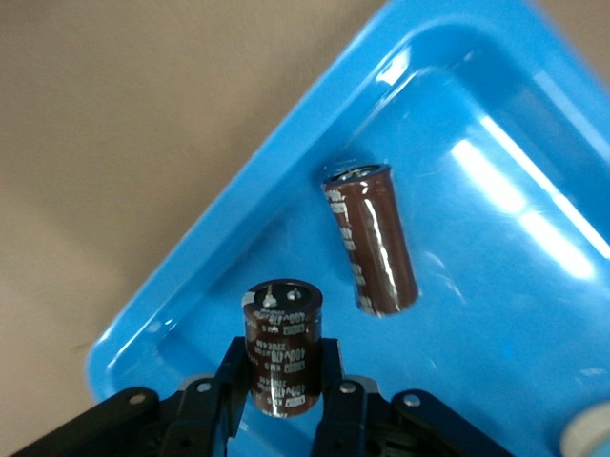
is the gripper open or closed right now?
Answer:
it's closed around one of the brown cylinders.
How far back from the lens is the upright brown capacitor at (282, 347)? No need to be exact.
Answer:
That's 127 mm.
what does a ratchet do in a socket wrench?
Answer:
it lets the handle swing back freely while only turning the fastener in one direction.
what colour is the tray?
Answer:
the tray is bright blue.
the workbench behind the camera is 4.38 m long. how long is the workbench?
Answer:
4.38 m
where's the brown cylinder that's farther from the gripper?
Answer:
it's in the tray, up and to the right of the other brown cylinder.
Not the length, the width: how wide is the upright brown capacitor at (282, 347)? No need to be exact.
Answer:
27 mm
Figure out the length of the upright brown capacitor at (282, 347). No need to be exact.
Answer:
Looks like 51 mm.
